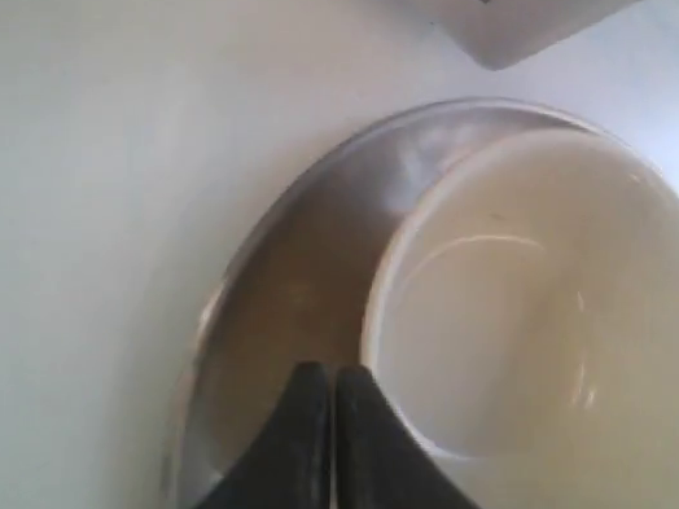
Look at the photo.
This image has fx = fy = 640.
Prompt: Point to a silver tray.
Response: [293, 259]

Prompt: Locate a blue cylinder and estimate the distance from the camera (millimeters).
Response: No blue cylinder in view.

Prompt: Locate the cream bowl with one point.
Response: [564, 347]

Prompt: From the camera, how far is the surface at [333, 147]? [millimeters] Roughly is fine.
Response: Roughly 216 mm.

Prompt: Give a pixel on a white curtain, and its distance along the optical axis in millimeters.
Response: No white curtain in view.

